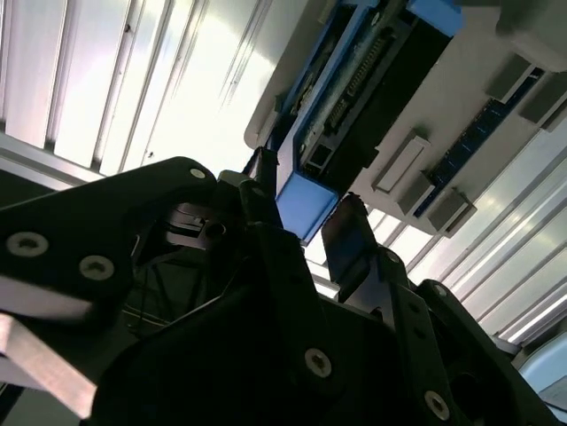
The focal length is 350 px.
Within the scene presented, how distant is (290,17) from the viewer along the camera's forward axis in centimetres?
24.8

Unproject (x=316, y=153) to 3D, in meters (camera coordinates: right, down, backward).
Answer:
(0.013, -0.022, -0.136)

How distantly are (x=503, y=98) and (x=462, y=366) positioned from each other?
22.3 centimetres

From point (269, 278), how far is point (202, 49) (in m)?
0.234

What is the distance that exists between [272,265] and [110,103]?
261 millimetres

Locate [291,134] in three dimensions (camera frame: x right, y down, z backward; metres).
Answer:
(0.005, -0.035, -0.161)

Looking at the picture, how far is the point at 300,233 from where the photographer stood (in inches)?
5.92

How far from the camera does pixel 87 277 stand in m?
0.061

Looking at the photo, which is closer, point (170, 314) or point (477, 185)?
point (477, 185)

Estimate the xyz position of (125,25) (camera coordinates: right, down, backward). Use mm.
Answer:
(-113, -134, -252)

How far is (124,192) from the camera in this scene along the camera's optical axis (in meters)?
0.084

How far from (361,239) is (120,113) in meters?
0.239

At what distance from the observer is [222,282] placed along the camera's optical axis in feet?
0.320

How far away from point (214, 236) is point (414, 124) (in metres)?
0.222

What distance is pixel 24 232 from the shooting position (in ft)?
0.207

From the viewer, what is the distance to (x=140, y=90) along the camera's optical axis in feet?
0.904

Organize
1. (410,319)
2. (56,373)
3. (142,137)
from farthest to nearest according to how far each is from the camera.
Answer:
(142,137) > (410,319) > (56,373)

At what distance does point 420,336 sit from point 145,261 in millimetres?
72

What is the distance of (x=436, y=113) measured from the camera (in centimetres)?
27.4

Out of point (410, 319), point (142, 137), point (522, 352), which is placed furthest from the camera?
point (522, 352)

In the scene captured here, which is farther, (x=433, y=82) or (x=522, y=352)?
(x=522, y=352)

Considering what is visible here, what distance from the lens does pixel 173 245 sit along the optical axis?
0.337 feet

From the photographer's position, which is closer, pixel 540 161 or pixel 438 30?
pixel 438 30
